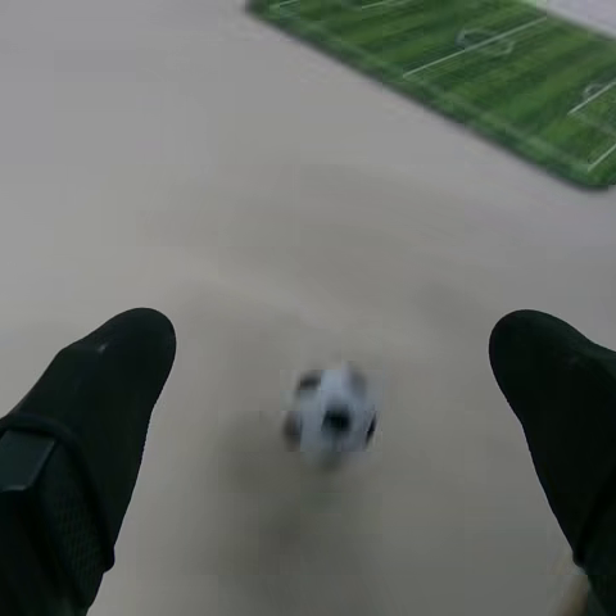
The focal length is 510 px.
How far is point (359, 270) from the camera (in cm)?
16.1
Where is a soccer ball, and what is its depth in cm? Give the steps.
Position in the image: (330, 422)
Edges: (329, 368), (329, 465)
Size in pixels = 465 - 368 = 97 px
Physical size ≈ 2.3 cm
Depth = focal length * physical size / size in pixels = 510 * 2.3 / 97 = 12.1 cm
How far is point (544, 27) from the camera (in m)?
0.32
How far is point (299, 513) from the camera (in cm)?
10.9
